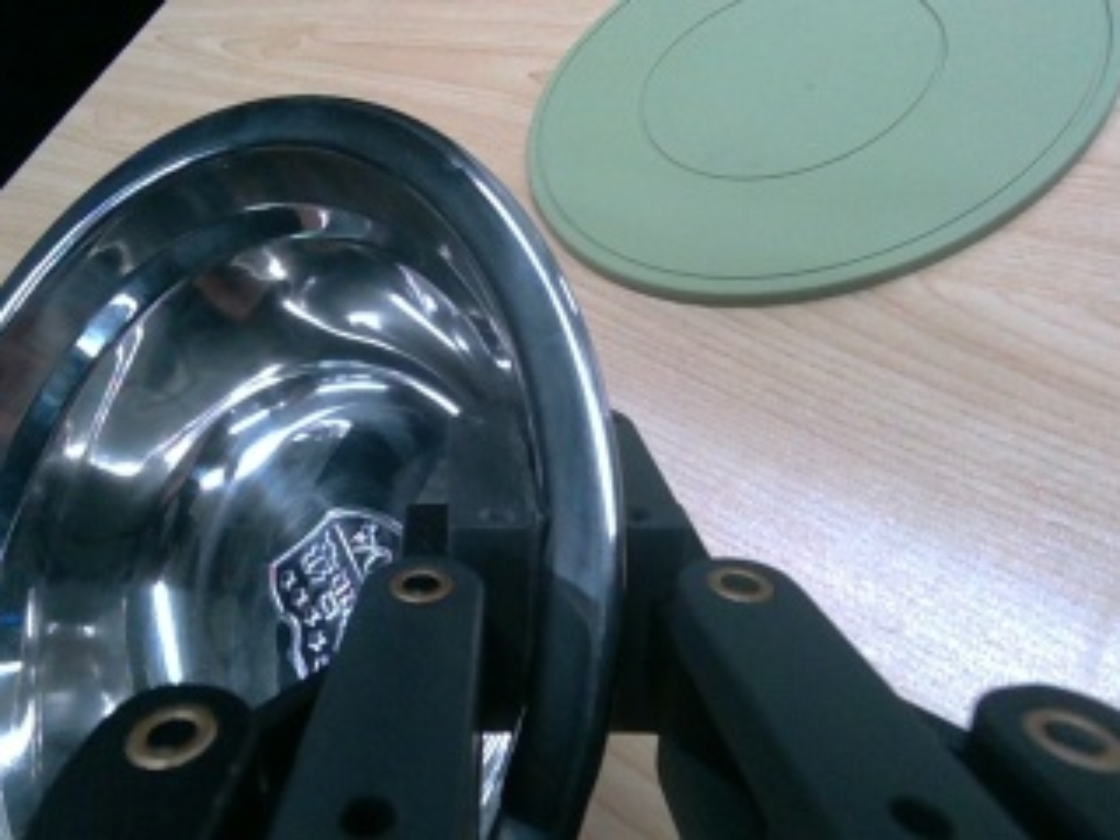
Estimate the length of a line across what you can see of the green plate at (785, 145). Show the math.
Real size ~ 14.9 cm
Opposite edges: (530, 152), (1079, 152)
Size in pixels = 1079 - 530 = 549 px
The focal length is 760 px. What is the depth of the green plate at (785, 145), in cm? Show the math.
Depth = focal length * real size / size in pixels = 760 * 14.9 / 549 = 20.6 cm
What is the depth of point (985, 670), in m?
0.141
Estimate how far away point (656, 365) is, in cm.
20.3
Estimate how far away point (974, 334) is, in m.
0.171
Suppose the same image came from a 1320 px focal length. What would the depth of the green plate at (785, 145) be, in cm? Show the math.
Depth = focal length * real size / size in pixels = 1320 * 14.9 / 549 = 35.8 cm
